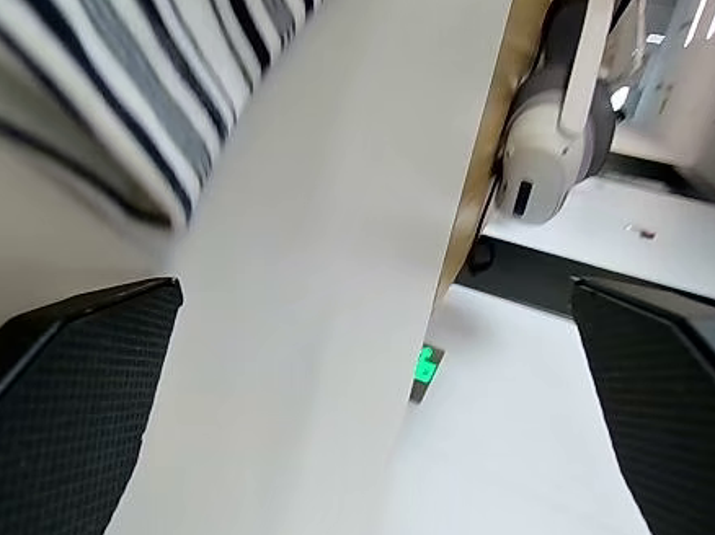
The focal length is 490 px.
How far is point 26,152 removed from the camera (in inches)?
3.20

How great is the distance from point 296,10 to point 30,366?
0.10 metres

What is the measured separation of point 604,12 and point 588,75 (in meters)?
0.09

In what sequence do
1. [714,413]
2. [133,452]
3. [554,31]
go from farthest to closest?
[554,31], [133,452], [714,413]

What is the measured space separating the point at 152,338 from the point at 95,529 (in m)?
0.03

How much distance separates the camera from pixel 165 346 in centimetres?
9.7

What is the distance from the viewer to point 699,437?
61 mm

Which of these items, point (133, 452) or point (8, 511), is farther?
point (133, 452)

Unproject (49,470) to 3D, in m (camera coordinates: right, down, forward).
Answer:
(-0.040, 0.026, 0.066)

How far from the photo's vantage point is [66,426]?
7.0cm

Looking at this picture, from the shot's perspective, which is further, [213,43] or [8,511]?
[213,43]

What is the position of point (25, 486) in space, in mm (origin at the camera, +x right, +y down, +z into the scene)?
(-40, 27, 63)

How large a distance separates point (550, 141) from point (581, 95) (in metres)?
0.05

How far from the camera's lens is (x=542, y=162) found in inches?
18.45

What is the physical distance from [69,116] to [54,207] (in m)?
0.02

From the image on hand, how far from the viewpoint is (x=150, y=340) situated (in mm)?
91

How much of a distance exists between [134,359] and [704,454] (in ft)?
0.28

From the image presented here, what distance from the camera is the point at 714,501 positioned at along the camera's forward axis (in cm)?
5.9

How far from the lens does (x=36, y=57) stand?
0.08 m

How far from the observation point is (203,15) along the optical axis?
0.327ft

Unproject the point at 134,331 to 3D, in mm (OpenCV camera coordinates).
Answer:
(-38, 11, 87)

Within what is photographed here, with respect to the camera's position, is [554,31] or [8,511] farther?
[554,31]

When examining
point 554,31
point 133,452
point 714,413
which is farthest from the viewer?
point 554,31
